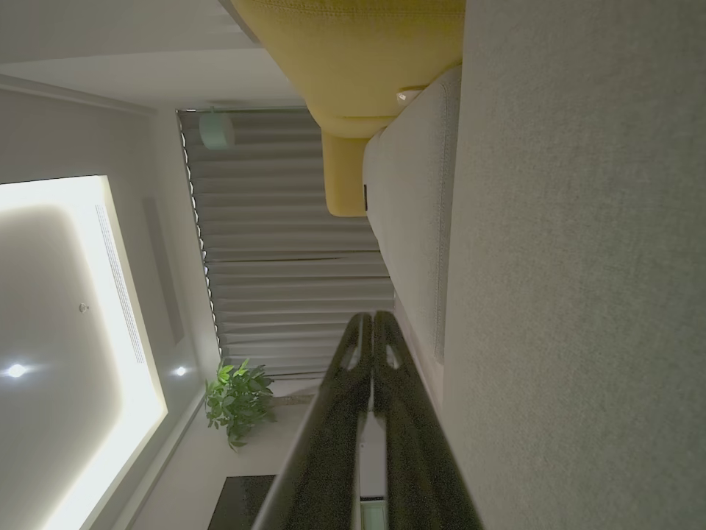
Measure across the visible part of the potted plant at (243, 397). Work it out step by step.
Physical span ≈ 72.6 cm
Endpoints: (209, 424), (268, 378)
Span in pixels = √((268 − 209)² + (424 − 378)²) = 75 px
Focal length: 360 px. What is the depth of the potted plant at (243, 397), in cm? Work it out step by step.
Depth = focal length × physical span ÷ span in pixels = 360 × 72.6 ÷ 75 = 348.5 cm
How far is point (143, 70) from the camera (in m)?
1.946
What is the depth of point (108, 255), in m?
2.795
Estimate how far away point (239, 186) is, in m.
3.798
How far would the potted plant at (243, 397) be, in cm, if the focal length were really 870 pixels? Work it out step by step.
Depth = focal length × physical span ÷ span in pixels = 870 × 72.6 ÷ 75 = 842.2 cm
